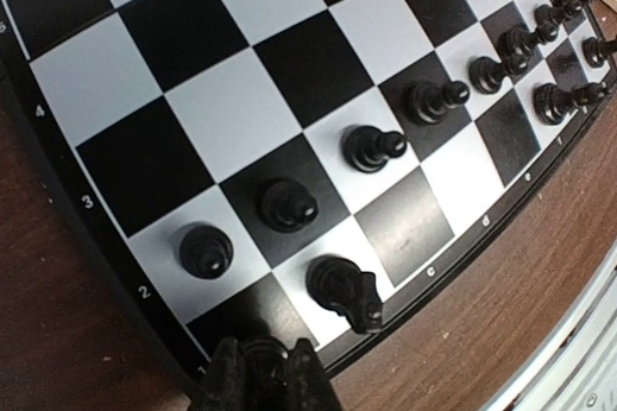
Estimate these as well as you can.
Is the gripper's aim off the black pawn at (x=367, y=146) by no more than 3.8 centimetres? No.
Going by the picture from the wrist, should the gripper shift up or shift down to point at the board at (x=191, y=18)? Reply in plain English. Move the hand up.
How far is the board at (x=191, y=18) laterally from where the fingertips are? Reply in plain English. From here, 2.4 centimetres left.
Ignoring left-right and up-down, how far ahead of the fingers along the tool axis is the black pawn at (x=367, y=146)? Reply in plain English. That'd be 4.8 centimetres.
